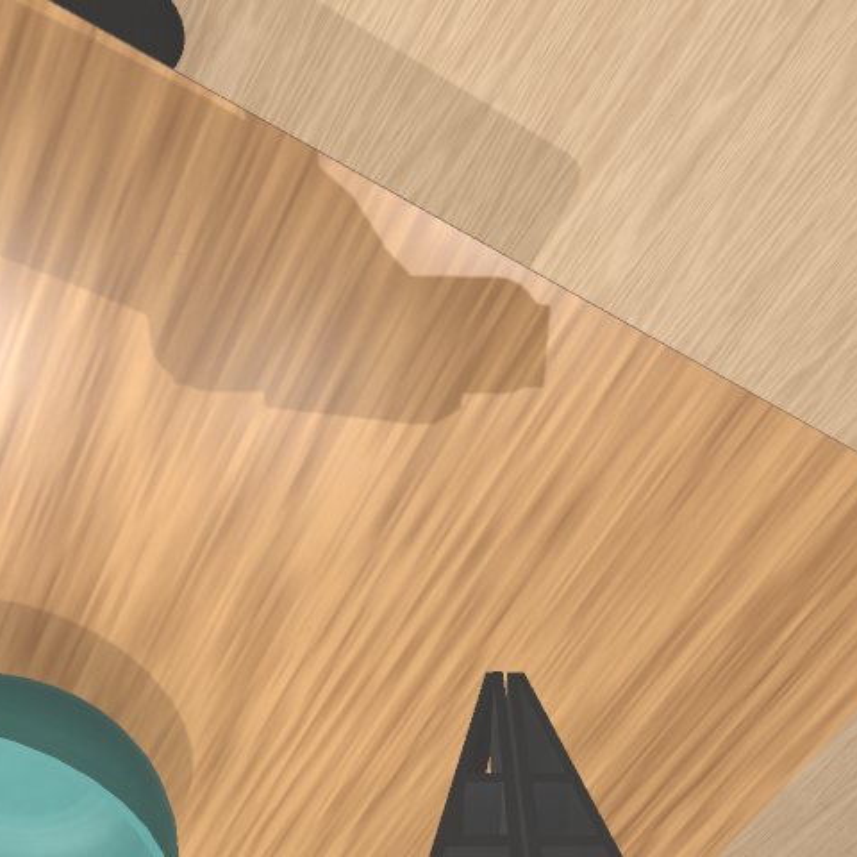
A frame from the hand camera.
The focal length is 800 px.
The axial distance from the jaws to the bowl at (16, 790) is 10.6 cm.
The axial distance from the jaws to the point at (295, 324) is 10.4 cm.
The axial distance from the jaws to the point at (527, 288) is 10.5 cm.
